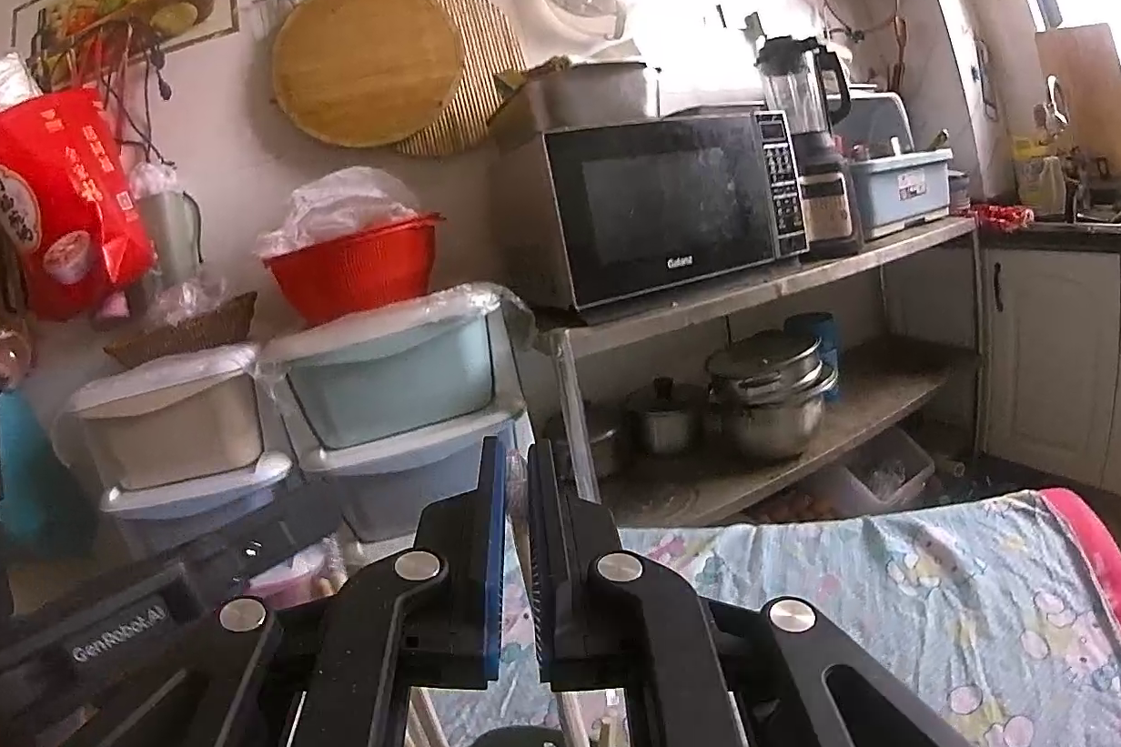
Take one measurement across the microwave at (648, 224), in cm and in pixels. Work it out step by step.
Real size ≈ 25.4 cm
Edges: (634, 123), (658, 291)
Size in the image = √((658 − 634)² + (291 − 123)²) = 170 px
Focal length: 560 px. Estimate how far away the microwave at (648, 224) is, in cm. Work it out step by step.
Depth = focal length × real size / size in the image = 560 × 25.4 / 170 = 83.7 cm
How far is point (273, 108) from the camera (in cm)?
96.1
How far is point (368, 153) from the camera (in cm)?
101.3
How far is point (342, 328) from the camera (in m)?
0.706
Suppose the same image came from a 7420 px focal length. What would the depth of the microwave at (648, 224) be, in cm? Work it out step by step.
Depth = focal length × real size / size in the image = 7420 × 25.4 / 170 = 1108.6 cm
